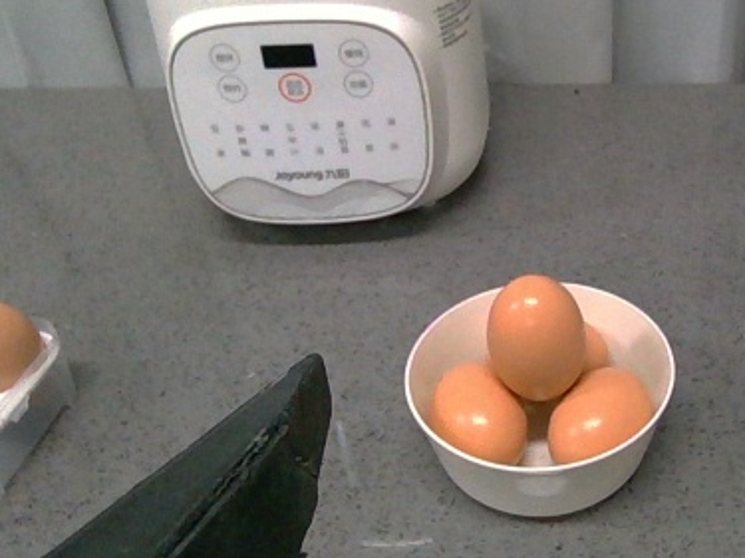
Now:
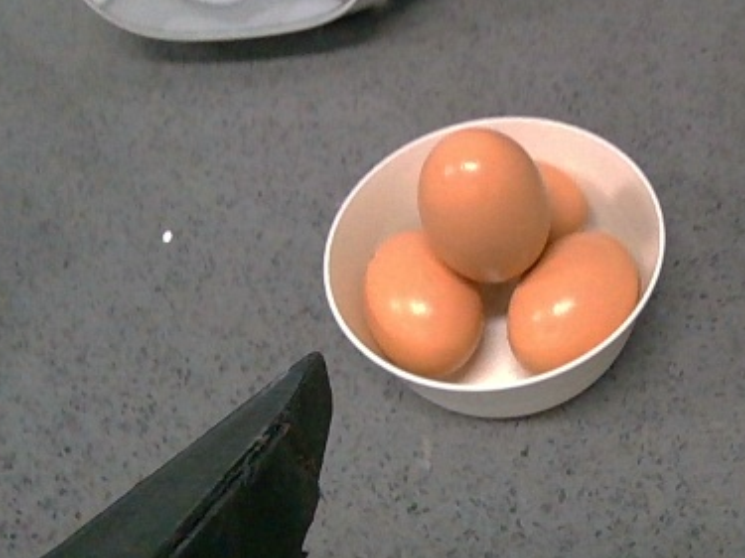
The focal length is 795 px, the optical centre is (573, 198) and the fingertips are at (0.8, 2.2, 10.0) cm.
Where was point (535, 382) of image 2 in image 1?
[569, 469]
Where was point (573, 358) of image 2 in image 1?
[600, 452]
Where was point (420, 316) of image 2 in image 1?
[478, 418]
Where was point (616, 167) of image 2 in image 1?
[634, 321]
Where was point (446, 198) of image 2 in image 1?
[509, 326]
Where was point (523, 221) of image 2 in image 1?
[567, 349]
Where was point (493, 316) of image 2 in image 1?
[534, 438]
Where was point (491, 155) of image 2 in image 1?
[548, 295]
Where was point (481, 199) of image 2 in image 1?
[538, 327]
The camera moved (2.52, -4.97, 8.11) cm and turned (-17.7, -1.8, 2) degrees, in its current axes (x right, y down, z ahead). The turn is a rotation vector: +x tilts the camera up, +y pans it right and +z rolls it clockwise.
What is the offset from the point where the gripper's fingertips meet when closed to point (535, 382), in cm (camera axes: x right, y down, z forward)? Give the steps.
In image 1: (569, 469)
Lens distortion: small
Corrected for the turn = (569, 469) rotated by (17.7, 1.8, -2) degrees = (599, 213)
Shift in y = 213 - 382 = -169 px
Pixels from centre = 213 - 198 = 15 px
Depth = (focal length × move down - pixels from centre × move ahead) / shift = (795 × (-4.97) - 15 × 8.11) / (-169) = (-3951.15 - 121.65) / (-169) = -4072.8 / (-169) = 24.1 cm
Right of the camera = (x - centre x) × depth / focal length = (535 - 573) × 24.1 / 795 = -1.2 cm
Down from the camera = (y - centre y) × depth / focal length = (382 - 198) × 24.1 / 795 = 5.6 cm
Offset = (right, down, depth) - fingertips = (-1.2, 5.6, 24.1) - (0.8, 2.2, 10.0) = (-2.0, 3.4, 14.1) cm
Is that point where the fingertips would close? no
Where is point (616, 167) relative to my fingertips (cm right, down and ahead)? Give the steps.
In image 1: (634, 321)
Lens distortion: small
Corrected for the turn = (634, 321) rotated by (17.7, 1.8, -2) degrees = (659, 71)
Shift in y = 71 - 167 = -96 px
Pixels from centre = 71 - 198 = -127 px
Depth = (focal length × move down - pixels from centre × move ahead) / shift = (795 × (-4.97) - (-127) × 8.11) / (-96) = (-3951.15 - (-1029.97)) / (-96) = -2921.18 / (-96) = 30.4 cm
Right of the camera = (x - centre x) × depth / focal length = (616 - 573) × 30.4 / 795 = 1.6 cm
Down from the camera = (y - centre y) × depth / focal length = (167 - 198) × 30.4 / 795 = -1.2 cm
Offset = (right, down, depth) - fingertips = (1.6, -1.2, 30.4) - (0.8, 2.2, 10.0) = (0.8, -3.4, 20.4) cm
Is that point where the fingertips would close? no
